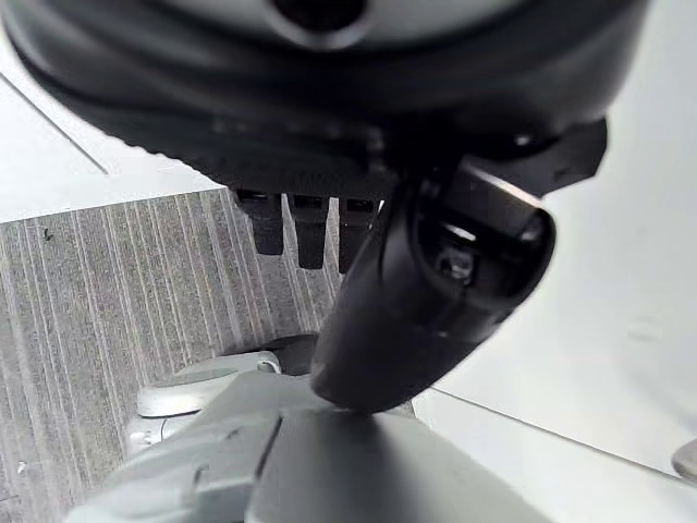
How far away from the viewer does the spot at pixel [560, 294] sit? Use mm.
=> 209 millimetres
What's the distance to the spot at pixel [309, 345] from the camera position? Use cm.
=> 58.4 centimetres
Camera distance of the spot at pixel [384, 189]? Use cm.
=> 6.9 centimetres
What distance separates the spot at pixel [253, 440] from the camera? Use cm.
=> 6.3 centimetres
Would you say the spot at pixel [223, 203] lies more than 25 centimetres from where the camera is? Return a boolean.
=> True
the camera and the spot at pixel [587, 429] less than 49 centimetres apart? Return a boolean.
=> True
